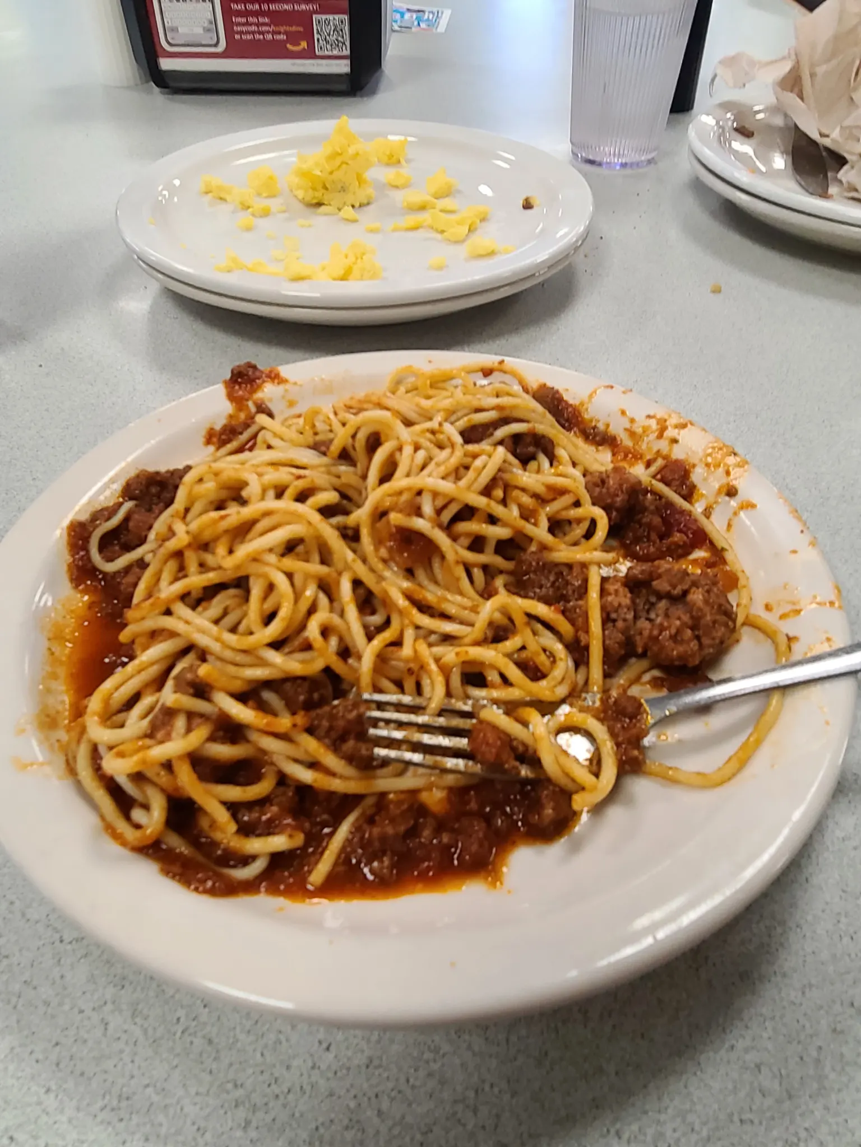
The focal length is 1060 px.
How long do you think the white dinner plate at 399,253 is?
(A) 23 centimeters
(B) 43 centimeters
A
Quick one: is the yellow egg piece at 336,171 under 3 centimeters wide?
(A) Yes
(B) No
B
